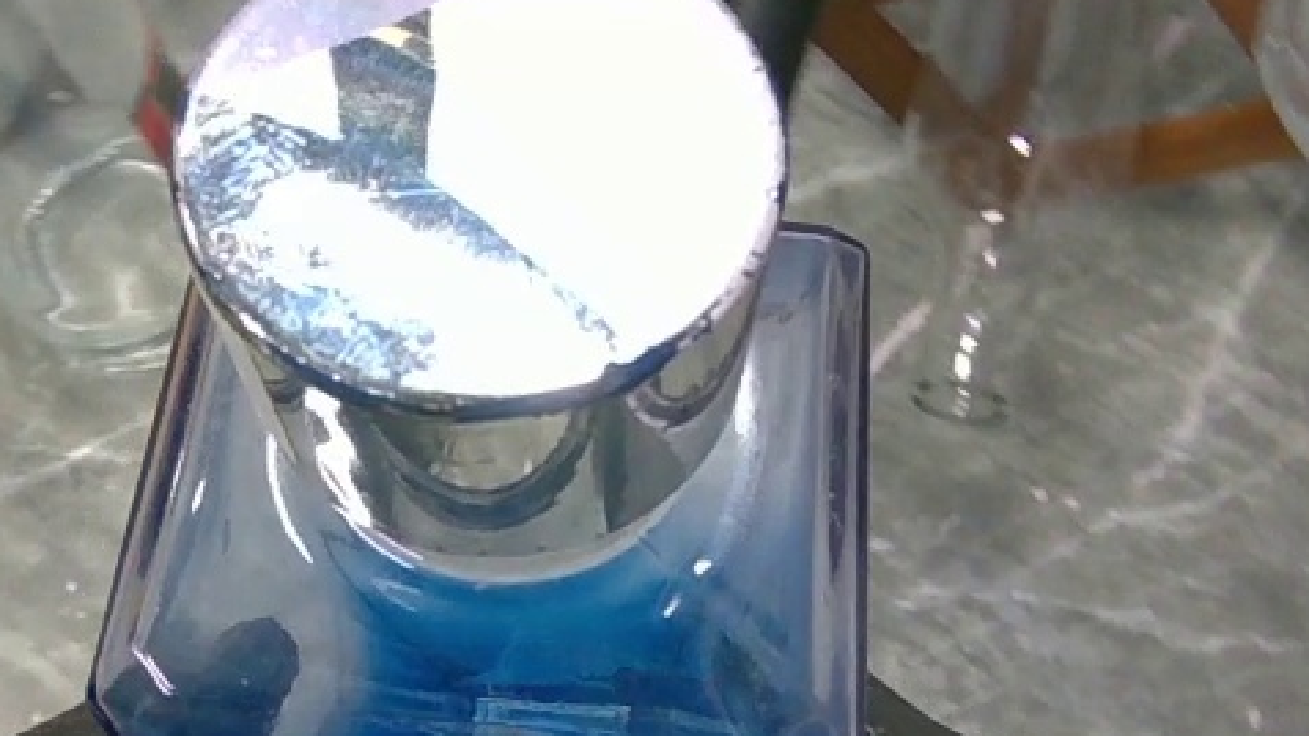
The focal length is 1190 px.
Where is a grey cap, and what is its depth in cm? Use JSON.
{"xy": [481, 130], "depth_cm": 6.4}
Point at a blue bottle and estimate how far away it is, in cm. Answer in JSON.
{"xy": [481, 638], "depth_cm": 9.2}
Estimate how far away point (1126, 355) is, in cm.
40.4
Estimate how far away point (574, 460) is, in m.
0.068
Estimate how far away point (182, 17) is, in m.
0.469
